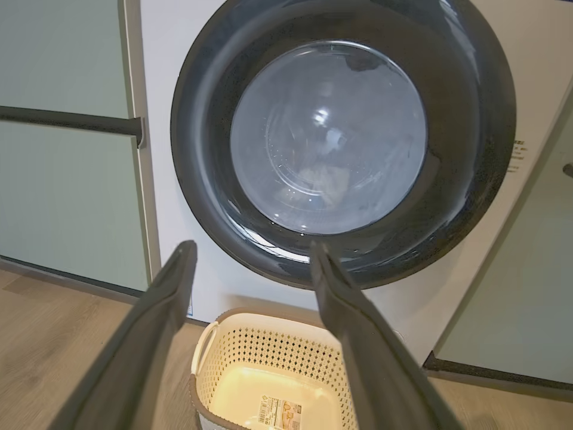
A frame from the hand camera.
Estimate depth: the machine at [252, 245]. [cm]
52.9 cm.
